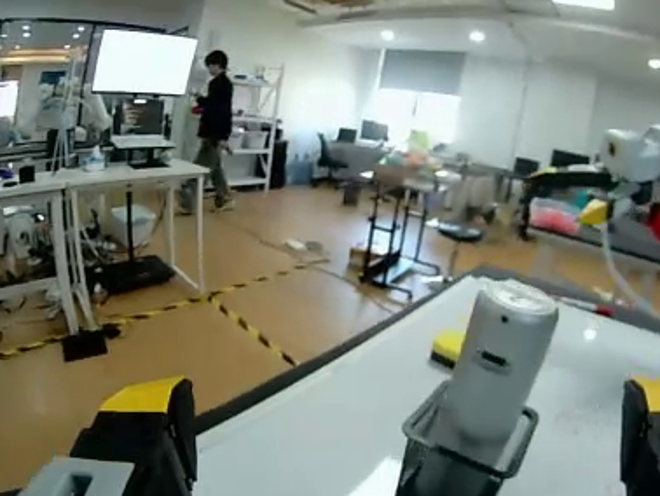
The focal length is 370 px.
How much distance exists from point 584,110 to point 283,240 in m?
3.894

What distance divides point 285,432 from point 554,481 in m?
0.257

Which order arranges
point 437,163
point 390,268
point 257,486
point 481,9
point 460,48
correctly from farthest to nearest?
point 460,48, point 481,9, point 390,268, point 437,163, point 257,486

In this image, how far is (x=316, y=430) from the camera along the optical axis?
0.326 meters

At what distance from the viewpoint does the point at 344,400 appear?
14.59 inches

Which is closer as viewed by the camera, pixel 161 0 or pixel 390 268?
pixel 390 268

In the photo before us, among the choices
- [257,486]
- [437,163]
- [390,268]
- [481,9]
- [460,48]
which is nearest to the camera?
[257,486]

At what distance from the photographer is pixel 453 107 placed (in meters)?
4.667

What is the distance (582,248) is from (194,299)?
202.7cm

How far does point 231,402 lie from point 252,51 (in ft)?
16.713

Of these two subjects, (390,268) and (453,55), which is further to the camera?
(453,55)

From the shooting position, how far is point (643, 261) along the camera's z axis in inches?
43.19

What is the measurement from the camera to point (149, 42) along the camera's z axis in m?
1.687

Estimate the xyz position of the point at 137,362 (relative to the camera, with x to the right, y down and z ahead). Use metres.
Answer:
(-0.897, 0.513, 1.461)

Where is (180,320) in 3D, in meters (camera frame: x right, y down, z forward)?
(-0.811, 0.385, 1.846)

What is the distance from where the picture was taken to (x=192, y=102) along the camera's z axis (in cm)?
426.7

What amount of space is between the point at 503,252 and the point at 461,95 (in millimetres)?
2432

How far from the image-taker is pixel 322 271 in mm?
2710

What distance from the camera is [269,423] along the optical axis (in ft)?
1.077

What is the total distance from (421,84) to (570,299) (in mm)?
4993

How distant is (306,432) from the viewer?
32.3cm

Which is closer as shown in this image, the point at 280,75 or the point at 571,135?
the point at 571,135

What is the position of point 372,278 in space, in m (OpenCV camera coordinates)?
(0.299, 0.217, 2.601)
